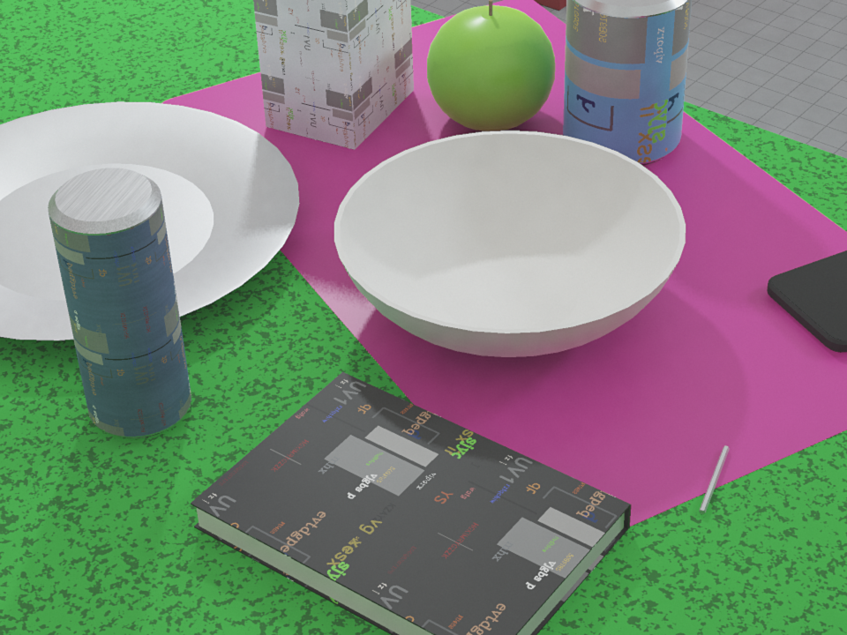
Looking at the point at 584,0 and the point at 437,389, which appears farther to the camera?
the point at 584,0

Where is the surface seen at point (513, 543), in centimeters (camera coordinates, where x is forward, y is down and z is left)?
(76.6, 10.3, -4.1)

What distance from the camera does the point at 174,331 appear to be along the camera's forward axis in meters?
0.83

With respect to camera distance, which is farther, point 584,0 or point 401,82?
point 401,82

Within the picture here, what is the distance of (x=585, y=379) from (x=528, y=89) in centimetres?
23.2

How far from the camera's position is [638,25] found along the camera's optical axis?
0.97m

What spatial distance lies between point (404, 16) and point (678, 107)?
186mm

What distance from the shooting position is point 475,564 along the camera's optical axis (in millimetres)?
757

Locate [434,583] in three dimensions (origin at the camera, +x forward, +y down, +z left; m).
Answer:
(0.748, 0.118, -0.005)

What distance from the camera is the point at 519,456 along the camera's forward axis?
81.2 cm

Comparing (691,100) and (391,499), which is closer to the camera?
(391,499)

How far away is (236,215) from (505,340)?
22.8 centimetres

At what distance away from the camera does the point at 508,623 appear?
2.390ft

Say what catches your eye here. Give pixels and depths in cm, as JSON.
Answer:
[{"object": "can", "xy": [122, 301], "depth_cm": 79.6}, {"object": "book", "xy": [411, 518], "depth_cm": 78.1}]

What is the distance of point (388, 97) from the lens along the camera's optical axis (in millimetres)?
1084

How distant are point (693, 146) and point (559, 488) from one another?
33.7 centimetres

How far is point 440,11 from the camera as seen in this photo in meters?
2.73

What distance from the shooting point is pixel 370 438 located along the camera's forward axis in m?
0.82
